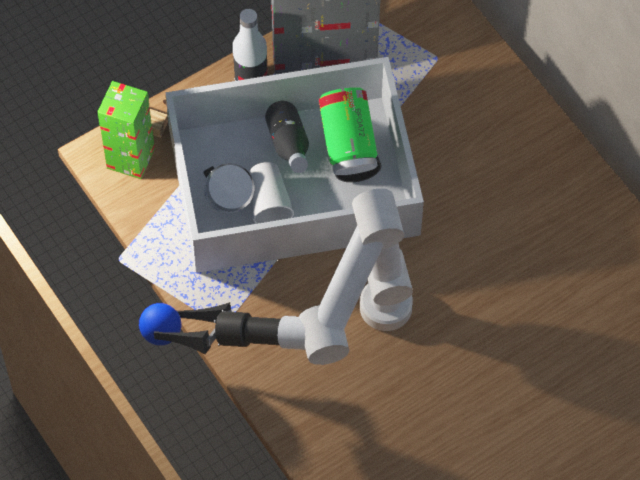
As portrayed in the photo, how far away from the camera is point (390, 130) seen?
4.080 m

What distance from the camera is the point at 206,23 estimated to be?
5.203 metres

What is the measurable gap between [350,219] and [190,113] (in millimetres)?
374

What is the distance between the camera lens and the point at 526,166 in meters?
4.062

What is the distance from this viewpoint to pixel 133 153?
3971 millimetres

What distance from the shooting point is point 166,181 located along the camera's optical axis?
4.046m

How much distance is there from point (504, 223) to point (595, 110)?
0.279 metres

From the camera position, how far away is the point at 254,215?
155.72 inches

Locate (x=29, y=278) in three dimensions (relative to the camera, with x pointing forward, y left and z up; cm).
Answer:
(379.6, 48.5, -6.4)

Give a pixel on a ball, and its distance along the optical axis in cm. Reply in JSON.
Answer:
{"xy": [159, 322], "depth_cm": 375.8}

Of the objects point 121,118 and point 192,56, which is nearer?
point 121,118

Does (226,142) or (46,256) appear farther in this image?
(46,256)

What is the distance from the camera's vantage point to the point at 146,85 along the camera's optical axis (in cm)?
512.3

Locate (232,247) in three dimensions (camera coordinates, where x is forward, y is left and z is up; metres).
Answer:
(3.902, 0.150, -0.013)

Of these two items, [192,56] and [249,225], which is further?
[192,56]

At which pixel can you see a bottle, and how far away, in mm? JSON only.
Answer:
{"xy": [288, 134], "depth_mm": 3932}

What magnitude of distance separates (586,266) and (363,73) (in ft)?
1.713

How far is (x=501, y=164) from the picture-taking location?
13.333 ft

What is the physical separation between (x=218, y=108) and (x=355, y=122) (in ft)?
0.952
